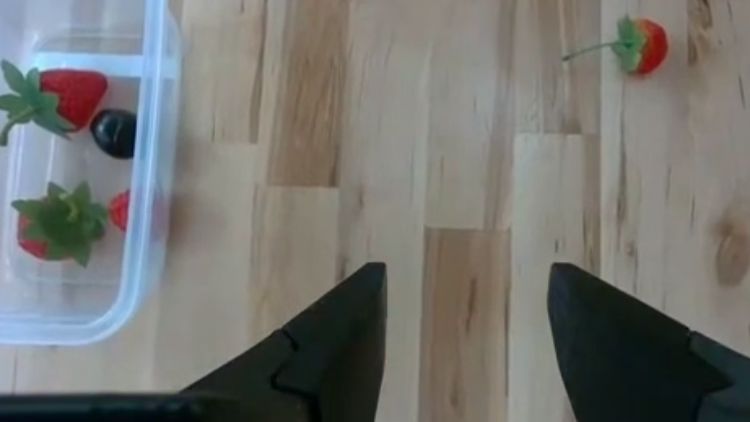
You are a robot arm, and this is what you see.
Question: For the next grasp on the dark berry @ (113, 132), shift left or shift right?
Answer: left

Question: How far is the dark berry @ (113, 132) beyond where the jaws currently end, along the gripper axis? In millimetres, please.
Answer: ~161mm

